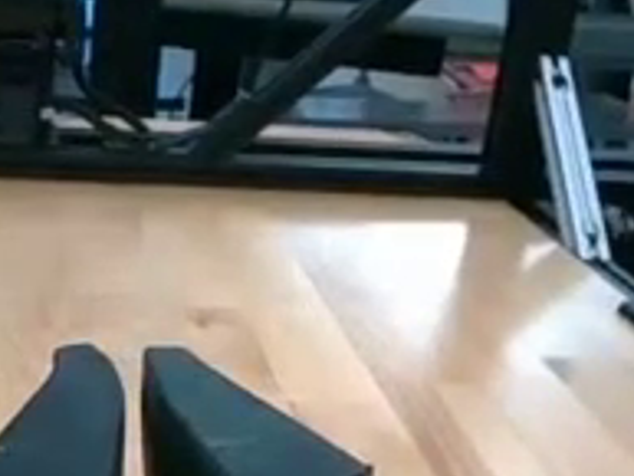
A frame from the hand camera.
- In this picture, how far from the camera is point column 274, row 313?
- about 597 millimetres
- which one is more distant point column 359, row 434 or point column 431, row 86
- point column 431, row 86
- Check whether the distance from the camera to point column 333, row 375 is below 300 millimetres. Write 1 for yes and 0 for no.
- 0
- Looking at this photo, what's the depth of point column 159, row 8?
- about 1290 millimetres
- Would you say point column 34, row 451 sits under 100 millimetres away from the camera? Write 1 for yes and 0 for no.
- 1
